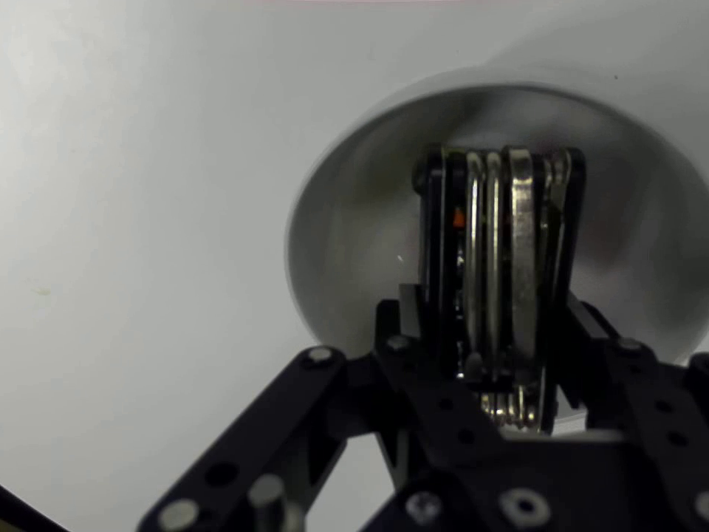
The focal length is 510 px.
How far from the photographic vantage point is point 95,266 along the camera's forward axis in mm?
334

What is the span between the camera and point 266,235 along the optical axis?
29.2 centimetres

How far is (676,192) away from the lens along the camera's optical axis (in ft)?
0.573

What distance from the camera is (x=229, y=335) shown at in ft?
1.134

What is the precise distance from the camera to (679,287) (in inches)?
7.27

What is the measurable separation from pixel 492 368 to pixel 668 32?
153 mm

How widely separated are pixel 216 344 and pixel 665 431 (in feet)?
1.011

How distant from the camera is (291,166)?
264 mm

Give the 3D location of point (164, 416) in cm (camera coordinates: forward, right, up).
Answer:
(41.7, -15.4, -12.2)

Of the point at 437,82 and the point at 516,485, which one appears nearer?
the point at 516,485

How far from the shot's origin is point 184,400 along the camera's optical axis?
15.70 inches

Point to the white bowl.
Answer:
(345,244)

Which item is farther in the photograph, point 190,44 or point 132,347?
point 132,347

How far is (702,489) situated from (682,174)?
4.52 inches

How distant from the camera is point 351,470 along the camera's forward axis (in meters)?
0.406

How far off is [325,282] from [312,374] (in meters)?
0.111

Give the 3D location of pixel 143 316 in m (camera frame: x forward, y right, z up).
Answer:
(0.352, -0.144, -0.035)
